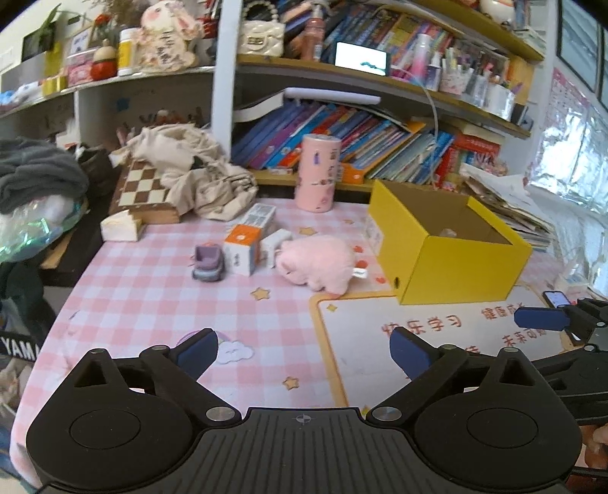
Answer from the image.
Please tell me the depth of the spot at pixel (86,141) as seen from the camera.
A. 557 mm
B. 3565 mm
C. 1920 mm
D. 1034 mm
A. 557 mm
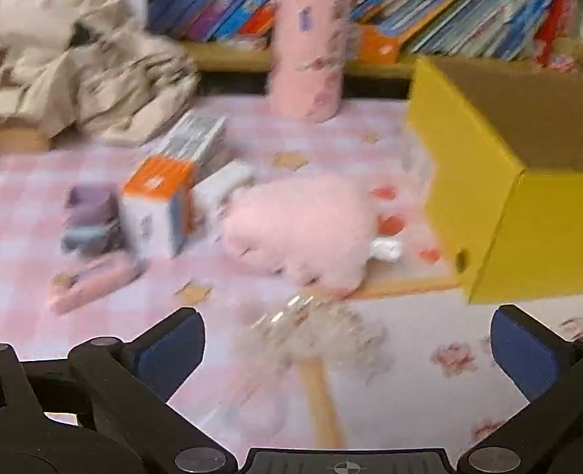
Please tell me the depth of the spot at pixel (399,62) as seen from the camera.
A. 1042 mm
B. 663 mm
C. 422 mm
B. 663 mm
